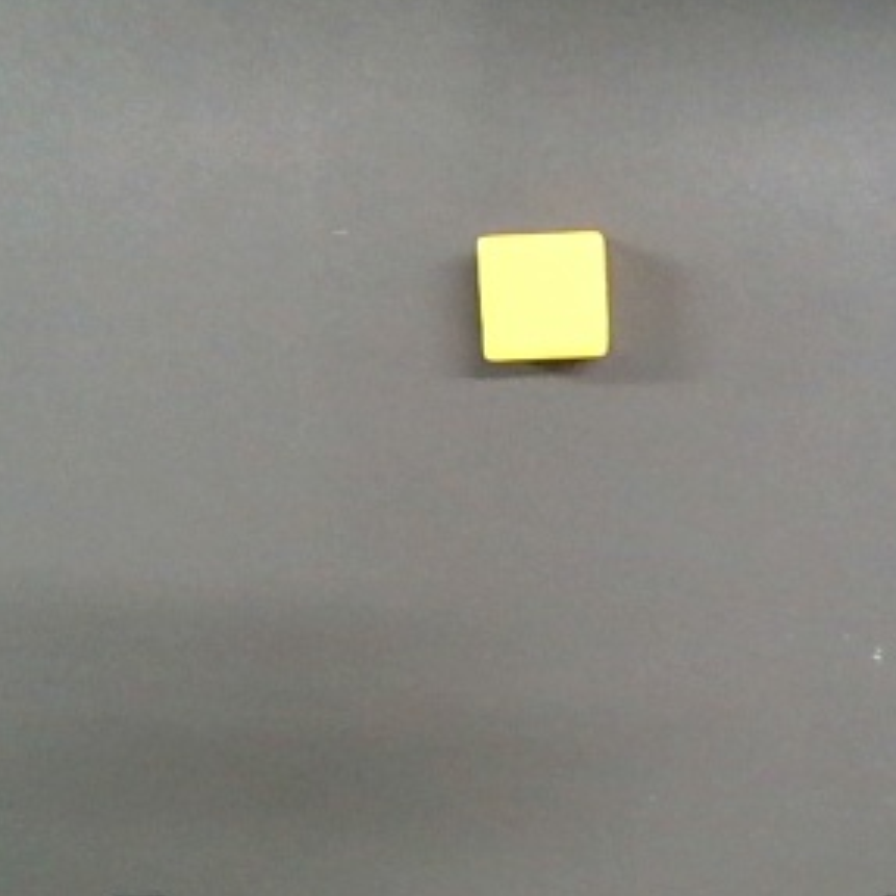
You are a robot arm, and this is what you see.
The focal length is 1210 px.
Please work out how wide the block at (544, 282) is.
0.050 meters
